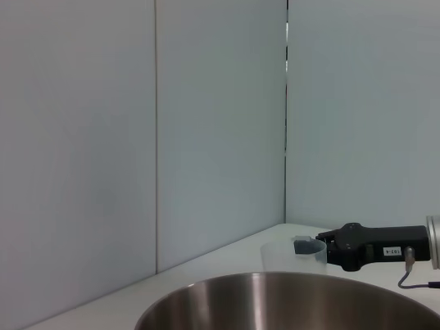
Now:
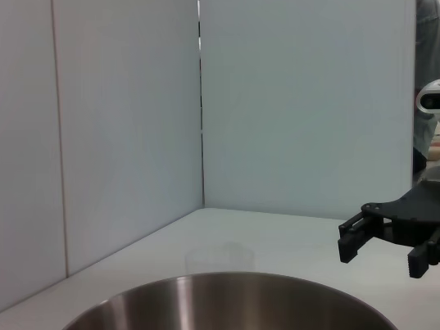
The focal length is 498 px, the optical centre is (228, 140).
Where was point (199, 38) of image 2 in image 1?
[286, 61]
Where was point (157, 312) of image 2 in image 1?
[234, 302]
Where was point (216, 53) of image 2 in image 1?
[300, 75]
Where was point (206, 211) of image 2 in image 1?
[285, 226]
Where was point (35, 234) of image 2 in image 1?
[131, 232]
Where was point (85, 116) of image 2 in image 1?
[178, 130]
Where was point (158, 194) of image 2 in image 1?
[239, 206]
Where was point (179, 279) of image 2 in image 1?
[254, 275]
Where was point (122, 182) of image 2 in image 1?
[207, 192]
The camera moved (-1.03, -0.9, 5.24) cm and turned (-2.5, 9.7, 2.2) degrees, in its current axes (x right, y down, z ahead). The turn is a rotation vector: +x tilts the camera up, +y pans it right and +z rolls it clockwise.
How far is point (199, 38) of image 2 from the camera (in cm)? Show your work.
Match in image 1: (286, 61)
Lens distortion: small
With the camera's turn undone = (286, 61) rotated by (2.5, -9.7, -2.2) degrees = (198, 38)
Shift in x = 198 − 199 = -1 px, too small to triangulate
Estimated depth ≈ 98.3 cm
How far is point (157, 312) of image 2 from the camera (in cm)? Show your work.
Match in image 1: (234, 302)
Lens distortion: small
With the camera's turn undone = (234, 302) rotated by (2.5, -9.7, -2.2) degrees = (155, 281)
Shift in y = 281 − 312 = -31 px
Pixels from centre = 281 − 140 = 141 px
Depth = (focal length × move down − pixels from centre × move ahead) / shift = (498 × (-0.9) − 141 × 5.24) / (-31) = (-448.2 − 738.84) / (-31) = -1187.04 / (-31) = 38.3 cm
